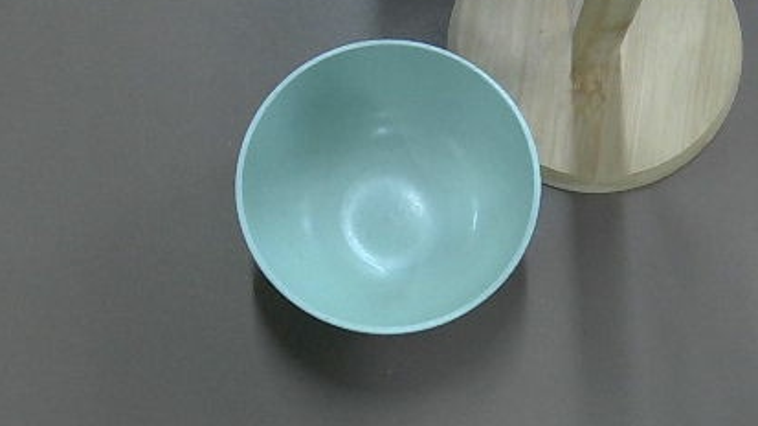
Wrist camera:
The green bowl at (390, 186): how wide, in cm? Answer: 13 cm.
